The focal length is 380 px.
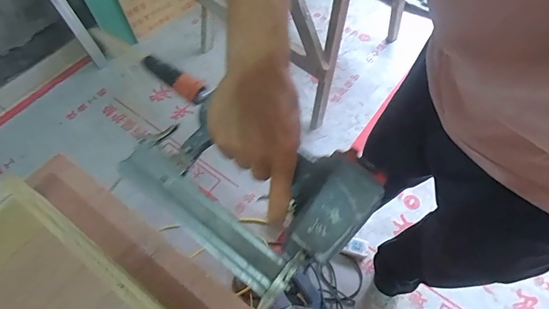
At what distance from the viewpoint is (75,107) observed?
4.653 feet

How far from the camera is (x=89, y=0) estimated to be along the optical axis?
1347mm

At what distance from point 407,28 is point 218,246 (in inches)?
60.77

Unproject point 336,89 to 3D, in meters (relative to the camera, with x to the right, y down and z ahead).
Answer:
(0.253, -0.263, 1.512)

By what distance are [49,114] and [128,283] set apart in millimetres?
1287

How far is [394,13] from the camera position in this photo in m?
1.542

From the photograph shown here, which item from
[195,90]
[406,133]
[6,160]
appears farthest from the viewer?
[6,160]

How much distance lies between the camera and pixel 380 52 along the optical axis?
1.609m

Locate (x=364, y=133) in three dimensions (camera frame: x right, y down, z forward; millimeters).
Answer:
(335, -80, 1393)

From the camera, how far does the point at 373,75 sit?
61.31 inches

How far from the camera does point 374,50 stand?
1616 millimetres

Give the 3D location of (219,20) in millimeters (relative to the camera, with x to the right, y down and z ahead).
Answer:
(-210, -515, 1450)

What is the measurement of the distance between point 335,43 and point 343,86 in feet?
1.268

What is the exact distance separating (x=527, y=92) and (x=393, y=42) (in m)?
1.464

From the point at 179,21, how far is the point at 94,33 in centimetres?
37.8

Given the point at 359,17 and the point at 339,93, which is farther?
the point at 359,17

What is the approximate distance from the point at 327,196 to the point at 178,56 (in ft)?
4.317

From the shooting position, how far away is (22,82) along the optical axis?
138.1 centimetres

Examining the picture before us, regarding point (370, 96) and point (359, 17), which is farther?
point (359, 17)

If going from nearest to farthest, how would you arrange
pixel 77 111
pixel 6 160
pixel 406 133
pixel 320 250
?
pixel 320 250 < pixel 406 133 < pixel 6 160 < pixel 77 111

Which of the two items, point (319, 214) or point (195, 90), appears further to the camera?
point (195, 90)

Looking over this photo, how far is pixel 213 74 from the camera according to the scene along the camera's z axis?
4.753 ft

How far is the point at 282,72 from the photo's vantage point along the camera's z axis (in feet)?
1.133
